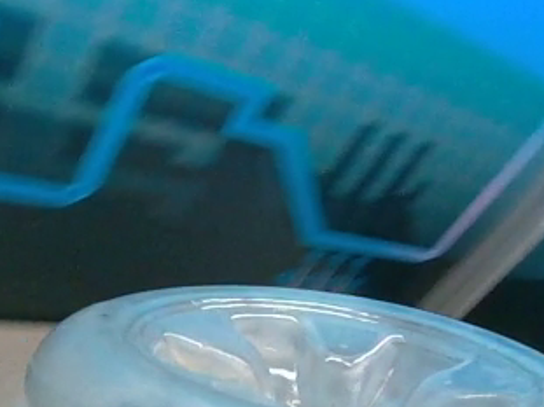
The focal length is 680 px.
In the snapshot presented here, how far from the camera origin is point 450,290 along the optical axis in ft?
2.99

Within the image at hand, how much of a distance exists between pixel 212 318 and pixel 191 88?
465 millimetres

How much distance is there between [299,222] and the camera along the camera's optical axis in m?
0.71

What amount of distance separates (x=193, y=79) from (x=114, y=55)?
6.5cm

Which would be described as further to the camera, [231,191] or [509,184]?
[509,184]

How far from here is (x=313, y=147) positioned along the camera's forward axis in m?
0.64

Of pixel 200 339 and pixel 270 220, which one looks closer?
pixel 200 339

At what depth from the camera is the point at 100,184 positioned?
0.57 m

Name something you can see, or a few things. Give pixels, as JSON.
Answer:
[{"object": "clear bottle", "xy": [326, 378]}]

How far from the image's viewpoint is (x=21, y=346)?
612mm

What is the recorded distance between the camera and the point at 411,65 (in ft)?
2.04

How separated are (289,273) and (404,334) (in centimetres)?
66.7

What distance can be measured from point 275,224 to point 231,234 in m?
0.05

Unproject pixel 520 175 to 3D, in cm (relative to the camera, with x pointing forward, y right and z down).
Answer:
(81.1, 29.9, -3.3)

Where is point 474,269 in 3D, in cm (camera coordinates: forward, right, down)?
(88.8, 27.0, 8.8)

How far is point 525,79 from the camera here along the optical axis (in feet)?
2.28

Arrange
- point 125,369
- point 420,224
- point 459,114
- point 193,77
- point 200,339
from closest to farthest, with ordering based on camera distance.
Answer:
point 125,369
point 200,339
point 193,77
point 459,114
point 420,224

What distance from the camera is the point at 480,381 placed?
0.09 metres
